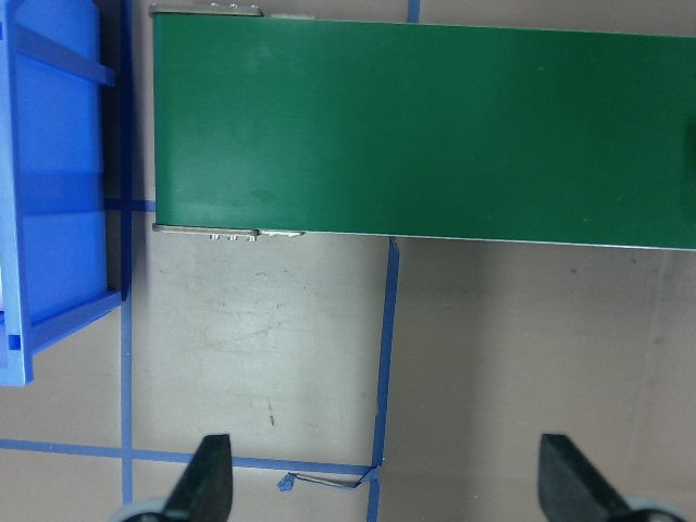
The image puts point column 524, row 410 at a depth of 47 cm.
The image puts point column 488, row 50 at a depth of 36 cm.
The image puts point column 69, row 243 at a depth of 39 cm.
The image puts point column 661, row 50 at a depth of 36 cm.
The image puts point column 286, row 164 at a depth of 37 cm.
